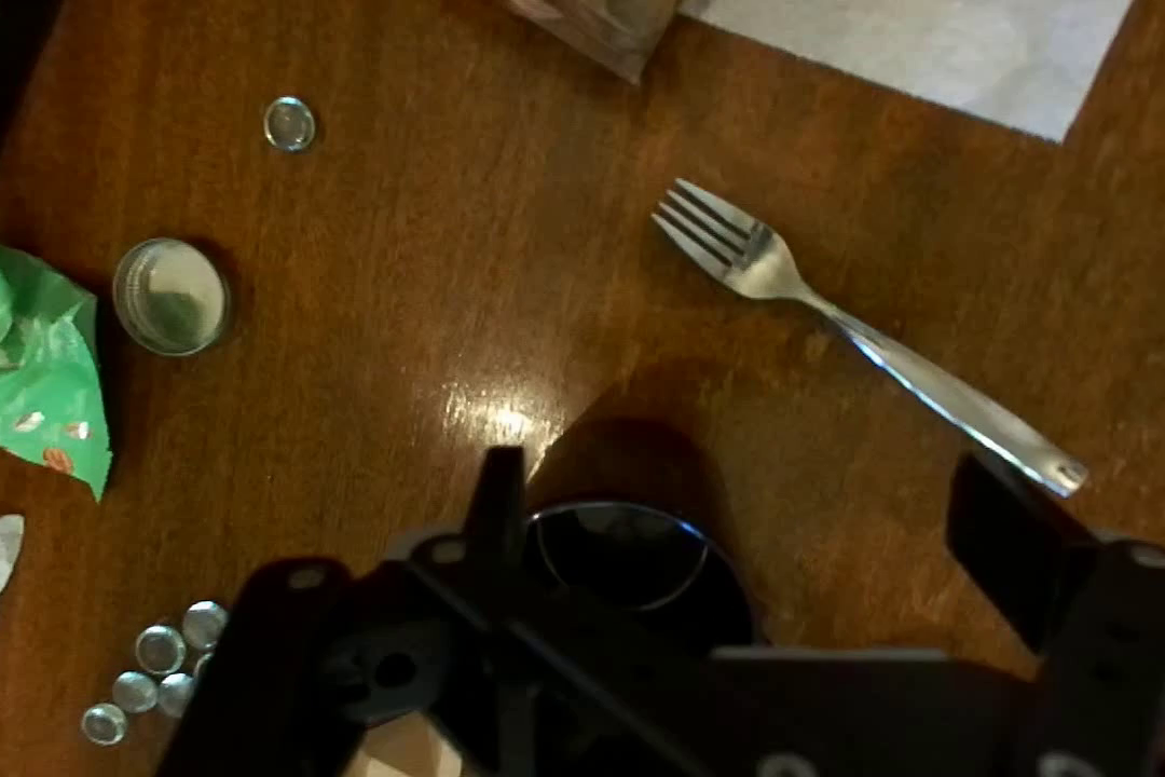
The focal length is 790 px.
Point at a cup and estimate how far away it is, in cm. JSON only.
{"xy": [632, 545], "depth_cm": 28.8}
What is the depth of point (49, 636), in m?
0.335
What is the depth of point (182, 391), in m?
0.311
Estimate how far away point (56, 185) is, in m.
0.302
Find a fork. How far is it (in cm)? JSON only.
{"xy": [923, 379], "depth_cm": 27.6}
